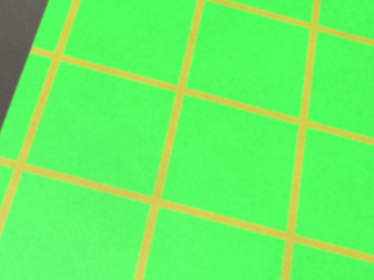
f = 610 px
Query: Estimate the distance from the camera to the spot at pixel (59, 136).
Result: Roughly 25.6 cm
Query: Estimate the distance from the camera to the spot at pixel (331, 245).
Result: Roughly 25.9 cm
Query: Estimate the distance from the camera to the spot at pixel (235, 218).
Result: Roughly 25.5 cm
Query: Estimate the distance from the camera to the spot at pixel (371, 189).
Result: Roughly 27.7 cm
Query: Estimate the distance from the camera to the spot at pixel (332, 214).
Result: Roughly 26.7 cm
